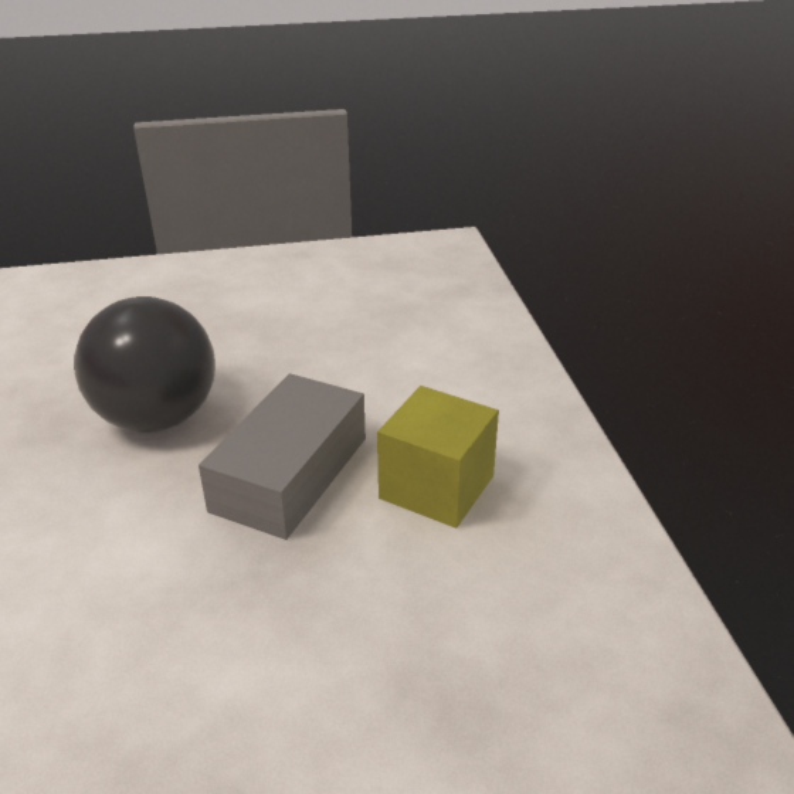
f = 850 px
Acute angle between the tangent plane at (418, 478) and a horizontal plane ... 90 deg
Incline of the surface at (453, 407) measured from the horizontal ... 0 deg
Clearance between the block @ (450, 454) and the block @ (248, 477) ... 2.5 centimeters
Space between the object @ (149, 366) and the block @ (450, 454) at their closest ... 9.7 centimeters
